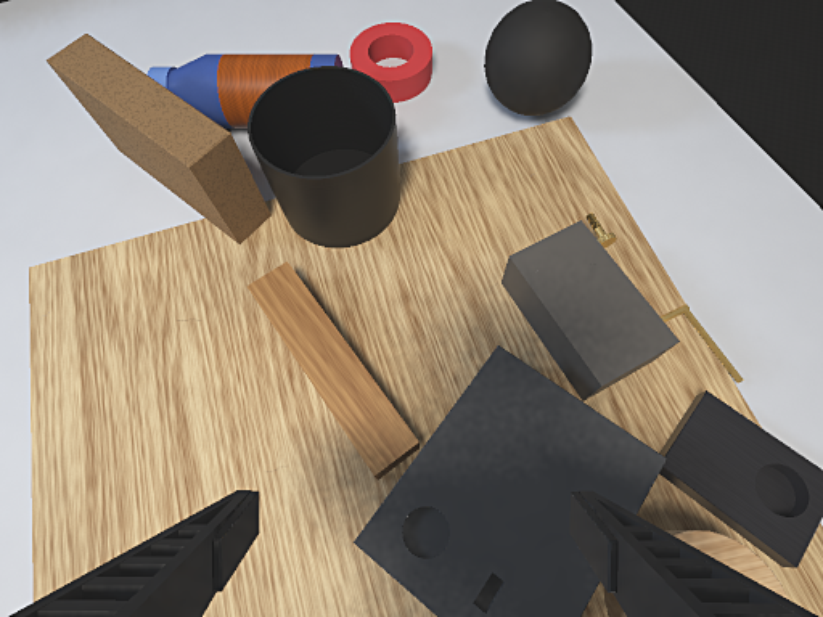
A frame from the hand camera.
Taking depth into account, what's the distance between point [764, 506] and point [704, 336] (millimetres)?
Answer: ~87 mm
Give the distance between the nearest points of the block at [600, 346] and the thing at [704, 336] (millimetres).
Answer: ~17 mm
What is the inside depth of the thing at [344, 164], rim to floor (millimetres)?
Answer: ~63 mm
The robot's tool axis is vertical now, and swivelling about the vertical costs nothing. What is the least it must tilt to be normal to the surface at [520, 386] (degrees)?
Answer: ~0°
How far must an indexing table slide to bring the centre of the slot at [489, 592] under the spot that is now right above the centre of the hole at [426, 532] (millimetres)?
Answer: ~33 mm
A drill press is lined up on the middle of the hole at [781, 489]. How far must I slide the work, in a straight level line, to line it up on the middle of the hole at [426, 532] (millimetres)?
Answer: ~167 mm
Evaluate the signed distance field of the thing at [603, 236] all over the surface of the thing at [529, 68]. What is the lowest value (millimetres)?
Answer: ~74 mm
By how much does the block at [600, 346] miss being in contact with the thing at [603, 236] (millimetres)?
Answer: ~14 mm
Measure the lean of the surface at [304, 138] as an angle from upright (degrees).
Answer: ~1°
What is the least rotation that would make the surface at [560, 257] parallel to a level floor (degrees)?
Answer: ~0°
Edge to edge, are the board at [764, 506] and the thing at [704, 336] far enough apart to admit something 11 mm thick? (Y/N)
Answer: Y
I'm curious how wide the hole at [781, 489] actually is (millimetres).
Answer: ~24 mm
